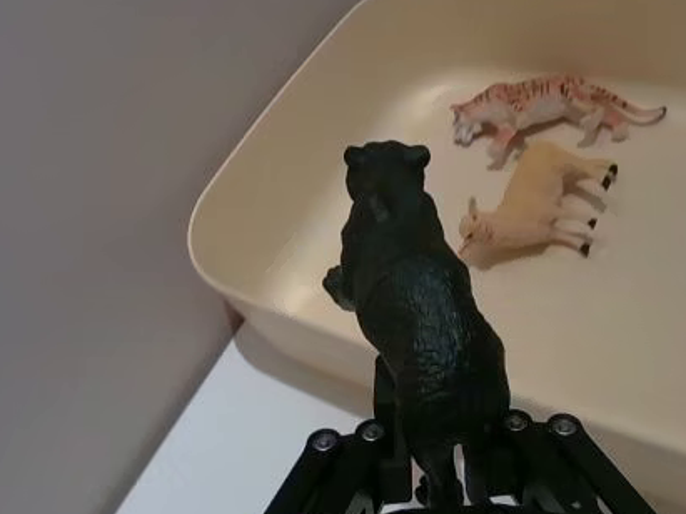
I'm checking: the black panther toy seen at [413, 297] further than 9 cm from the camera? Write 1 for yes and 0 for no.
1
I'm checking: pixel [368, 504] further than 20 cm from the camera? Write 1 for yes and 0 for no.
0
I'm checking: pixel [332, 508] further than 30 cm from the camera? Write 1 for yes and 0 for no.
0
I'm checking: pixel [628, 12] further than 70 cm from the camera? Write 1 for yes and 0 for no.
0
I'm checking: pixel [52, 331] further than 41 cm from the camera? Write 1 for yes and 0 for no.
0
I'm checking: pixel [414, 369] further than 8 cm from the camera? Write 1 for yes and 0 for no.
1
